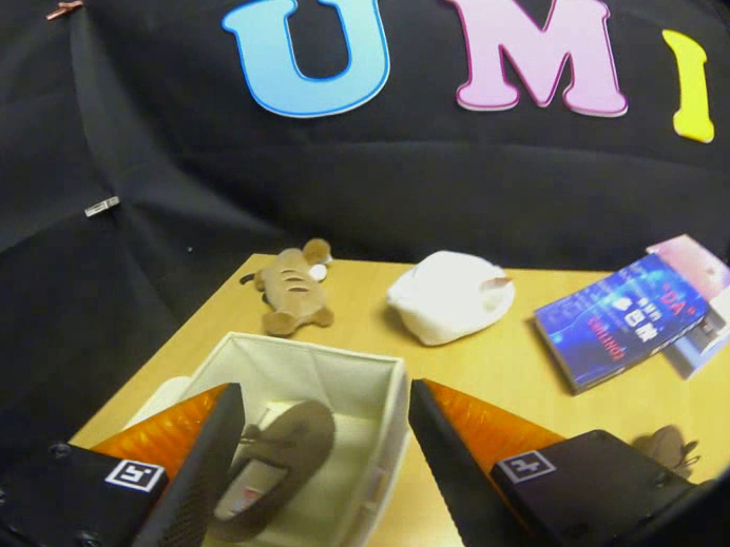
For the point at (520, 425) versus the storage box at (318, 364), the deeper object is the storage box at (318, 364).
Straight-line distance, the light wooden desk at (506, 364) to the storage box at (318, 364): 28.5 cm.
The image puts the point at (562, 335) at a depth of 43.1 cm.
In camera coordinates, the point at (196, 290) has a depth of 96.0 cm.
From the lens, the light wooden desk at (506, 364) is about 45.8 cm away.
